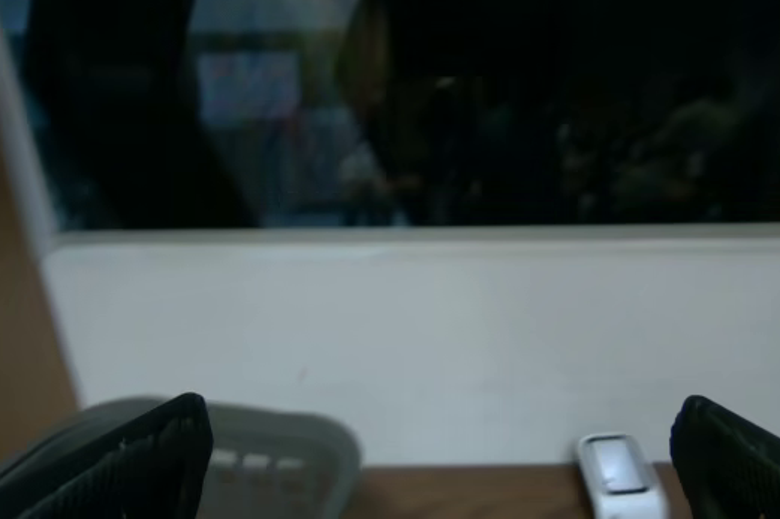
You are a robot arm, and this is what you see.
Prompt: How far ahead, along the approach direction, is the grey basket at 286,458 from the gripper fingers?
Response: 24.6 cm

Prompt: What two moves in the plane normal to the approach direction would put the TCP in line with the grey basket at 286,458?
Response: Left 13.9 cm, then down 29.8 cm

